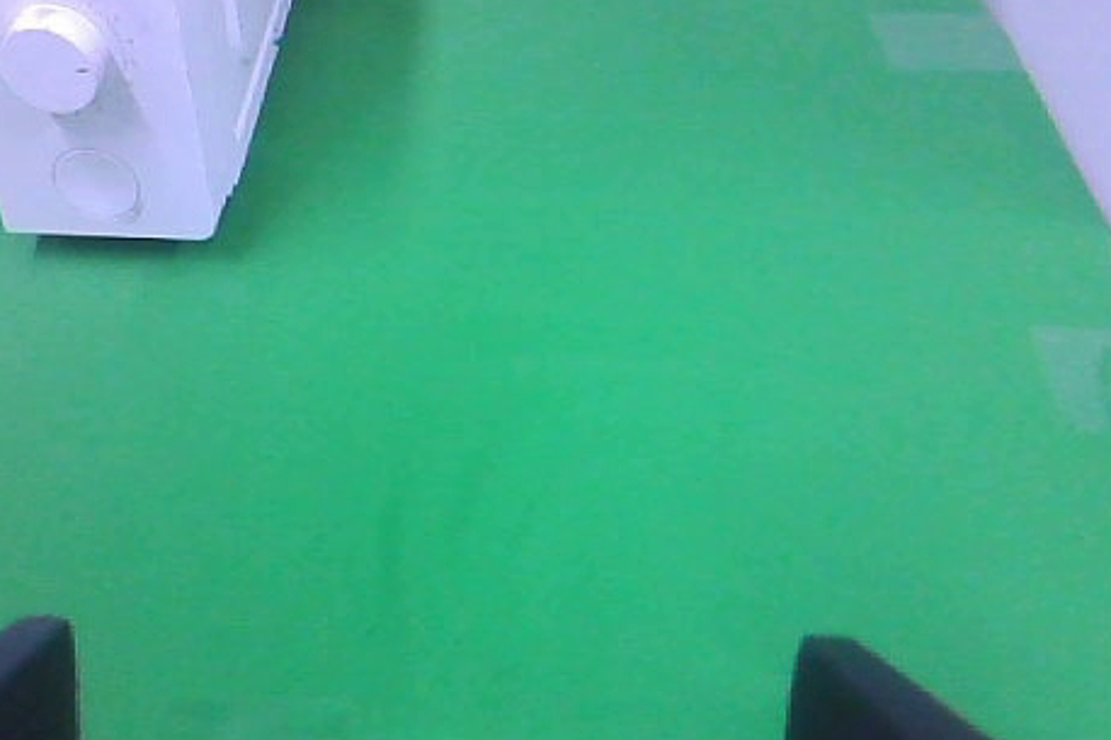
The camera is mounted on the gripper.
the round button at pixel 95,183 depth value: 20 inches
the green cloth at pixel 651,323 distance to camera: 20 inches
